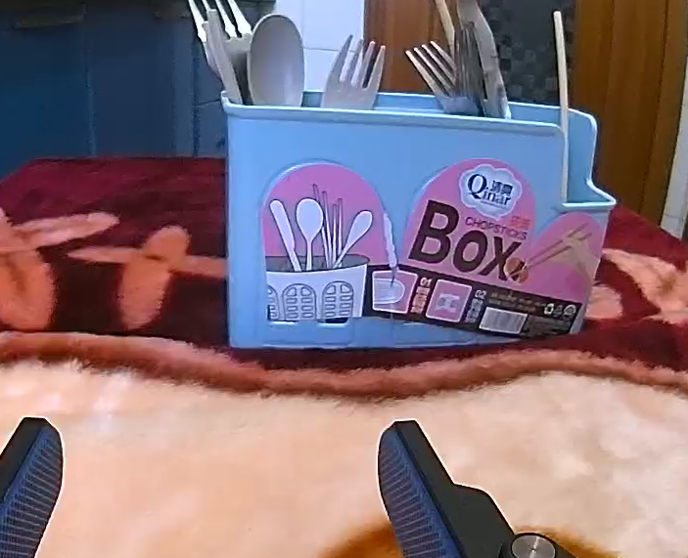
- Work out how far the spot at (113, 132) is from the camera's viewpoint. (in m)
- From the lens, the spot at (113, 132) is about 1.008 m away.
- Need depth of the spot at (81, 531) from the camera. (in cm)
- The spot at (81, 531) is at a depth of 15.5 cm.
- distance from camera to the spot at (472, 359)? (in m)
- Looking through the camera, the spot at (472, 359) is about 0.267 m away.
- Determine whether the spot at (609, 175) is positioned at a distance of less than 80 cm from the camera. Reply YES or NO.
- NO
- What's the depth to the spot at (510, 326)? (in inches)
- The spot at (510, 326) appears at a camera distance of 11.3 in.
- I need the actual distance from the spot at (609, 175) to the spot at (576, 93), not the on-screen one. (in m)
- The straight-line distance between the spot at (609, 175) and the spot at (576, 93) is 0.228 m.
